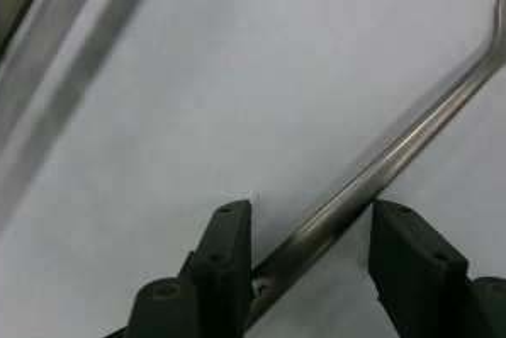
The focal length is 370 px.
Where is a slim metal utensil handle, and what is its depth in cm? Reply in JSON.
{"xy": [281, 269], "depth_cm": 11.1}
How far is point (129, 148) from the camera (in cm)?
11.0
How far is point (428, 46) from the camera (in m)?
0.101
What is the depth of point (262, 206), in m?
0.110
